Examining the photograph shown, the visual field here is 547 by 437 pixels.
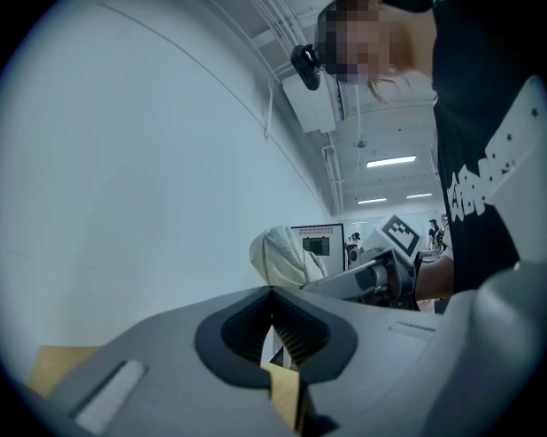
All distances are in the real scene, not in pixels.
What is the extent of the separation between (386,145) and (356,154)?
894 millimetres

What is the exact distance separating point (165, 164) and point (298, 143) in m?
2.528

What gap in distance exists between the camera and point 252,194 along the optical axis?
86.4 cm

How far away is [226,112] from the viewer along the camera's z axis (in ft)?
2.261

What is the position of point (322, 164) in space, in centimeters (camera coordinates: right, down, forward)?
(139.4, -154.6, 351.0)

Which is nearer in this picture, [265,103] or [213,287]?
[213,287]

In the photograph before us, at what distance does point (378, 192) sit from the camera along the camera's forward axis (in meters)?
4.455

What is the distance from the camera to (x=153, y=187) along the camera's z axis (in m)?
0.363

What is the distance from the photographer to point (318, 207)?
10.013 ft

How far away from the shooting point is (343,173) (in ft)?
13.955

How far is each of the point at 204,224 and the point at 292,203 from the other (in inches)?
44.51

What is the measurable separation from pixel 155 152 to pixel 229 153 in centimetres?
41.4

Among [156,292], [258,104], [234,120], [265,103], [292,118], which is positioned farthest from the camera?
[292,118]

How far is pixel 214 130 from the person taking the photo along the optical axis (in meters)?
0.615

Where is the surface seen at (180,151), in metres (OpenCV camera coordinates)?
(-0.387, -0.281, 0.452)

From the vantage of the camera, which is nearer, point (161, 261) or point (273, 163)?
point (161, 261)

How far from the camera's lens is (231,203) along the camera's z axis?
0.690m

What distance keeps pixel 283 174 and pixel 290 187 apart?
0.206m

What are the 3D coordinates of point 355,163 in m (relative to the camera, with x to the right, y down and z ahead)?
(2.557, -1.731, 3.625)

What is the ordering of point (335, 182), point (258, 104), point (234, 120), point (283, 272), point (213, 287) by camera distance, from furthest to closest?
point (335, 182), point (258, 104), point (234, 120), point (213, 287), point (283, 272)

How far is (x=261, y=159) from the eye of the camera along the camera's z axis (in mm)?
1015

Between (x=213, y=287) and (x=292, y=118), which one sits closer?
(x=213, y=287)

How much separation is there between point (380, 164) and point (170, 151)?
12.059ft
